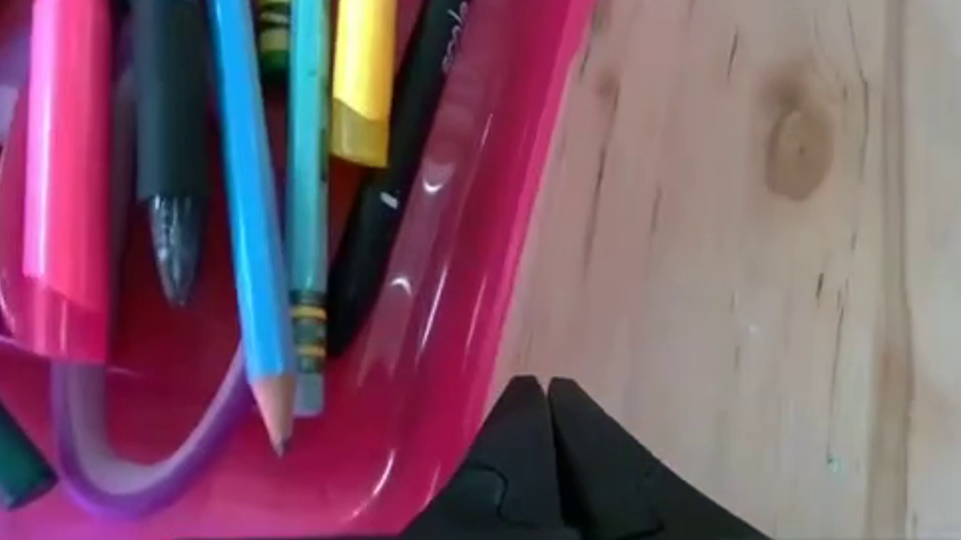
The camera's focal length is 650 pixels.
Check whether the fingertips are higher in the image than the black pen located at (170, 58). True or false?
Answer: False.
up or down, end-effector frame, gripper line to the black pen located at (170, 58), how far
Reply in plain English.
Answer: 2.2in up relative to the gripper axis.
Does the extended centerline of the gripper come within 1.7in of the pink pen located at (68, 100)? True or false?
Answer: False.
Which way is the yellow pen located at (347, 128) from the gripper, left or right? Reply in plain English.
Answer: From what I can see, left.
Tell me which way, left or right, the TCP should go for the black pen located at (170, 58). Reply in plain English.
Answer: My answer: left.
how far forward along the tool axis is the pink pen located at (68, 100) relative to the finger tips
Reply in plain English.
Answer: Around 0.4in to go.
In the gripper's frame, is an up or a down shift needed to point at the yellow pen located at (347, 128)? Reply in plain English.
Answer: It's up in the gripper's frame.
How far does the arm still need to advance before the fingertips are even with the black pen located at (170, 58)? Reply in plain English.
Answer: 0.6in ahead.
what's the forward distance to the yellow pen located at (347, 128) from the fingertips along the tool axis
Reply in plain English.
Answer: About 0.9in, forward only.
